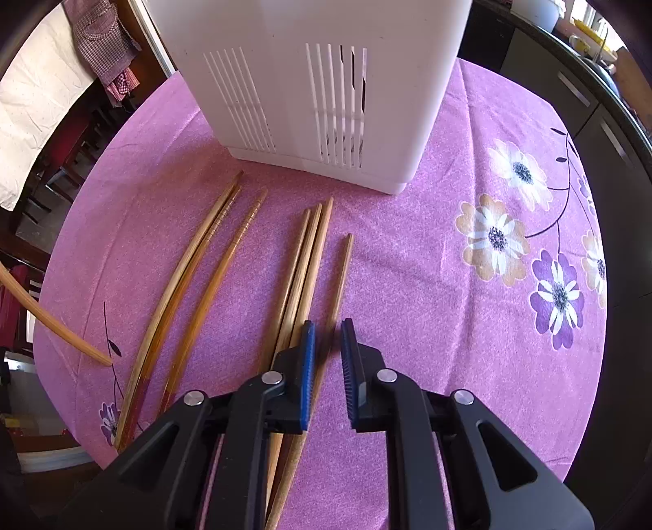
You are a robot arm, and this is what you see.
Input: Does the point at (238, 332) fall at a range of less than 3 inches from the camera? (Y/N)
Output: N
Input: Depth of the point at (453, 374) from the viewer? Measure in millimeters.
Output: roughly 116 millimeters
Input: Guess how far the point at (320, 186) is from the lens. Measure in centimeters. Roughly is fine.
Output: roughly 16 centimeters
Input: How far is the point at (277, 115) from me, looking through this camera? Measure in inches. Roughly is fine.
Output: roughly 4 inches
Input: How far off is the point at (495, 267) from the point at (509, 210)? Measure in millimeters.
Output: roughly 51 millimeters
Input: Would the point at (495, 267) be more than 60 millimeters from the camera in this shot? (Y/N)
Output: Y
